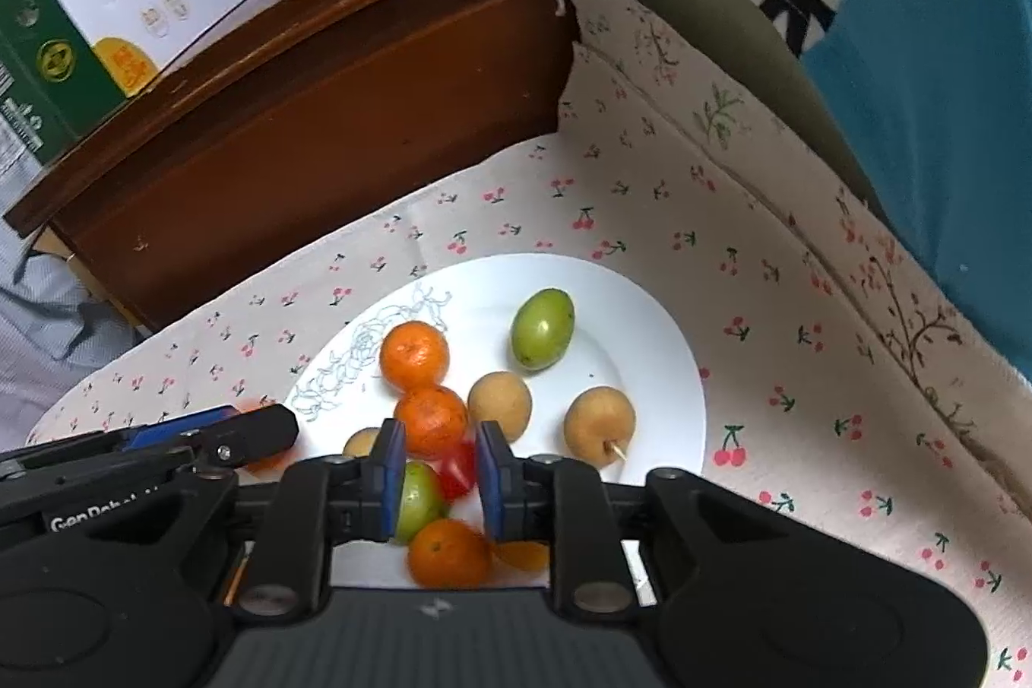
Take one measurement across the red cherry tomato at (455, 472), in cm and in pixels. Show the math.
True size ~ 1.9 cm
Edge pixels: (454, 448), (458, 498)
Size in the image = sqrt((458 - 454)**2 + (498 - 448)**2) = 50 px
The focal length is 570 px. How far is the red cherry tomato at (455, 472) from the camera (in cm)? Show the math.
Depth = focal length * true size / size in the image = 570 * 1.9 / 50 = 21.7 cm
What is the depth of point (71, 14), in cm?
27.4
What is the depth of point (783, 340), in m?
0.201
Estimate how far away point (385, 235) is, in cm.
37.6
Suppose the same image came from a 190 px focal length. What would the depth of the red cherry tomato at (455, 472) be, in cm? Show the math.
Depth = focal length * true size / size in the image = 190 * 1.9 / 50 = 7.2 cm
